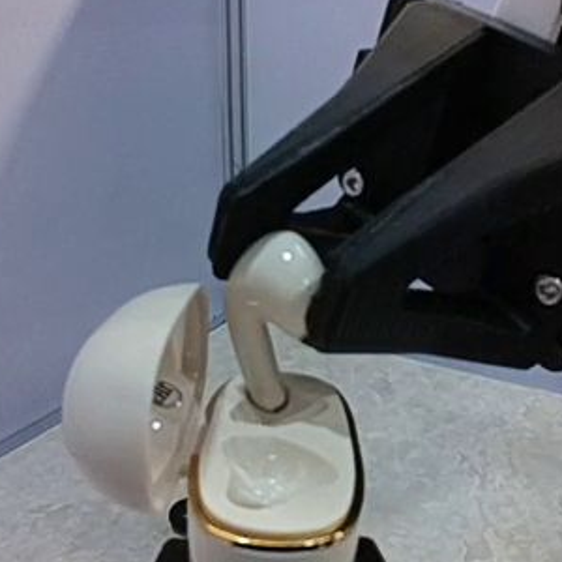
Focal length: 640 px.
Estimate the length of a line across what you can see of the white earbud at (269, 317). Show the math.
True size ≈ 1.3 cm
Opposite edges: (227, 306), (306, 328)
Size in pixels = sqrt((306 - 227)^2 + (328 - 306)^2) = 82 px
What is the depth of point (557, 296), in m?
0.124
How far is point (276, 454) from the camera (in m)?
0.083
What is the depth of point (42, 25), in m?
0.686
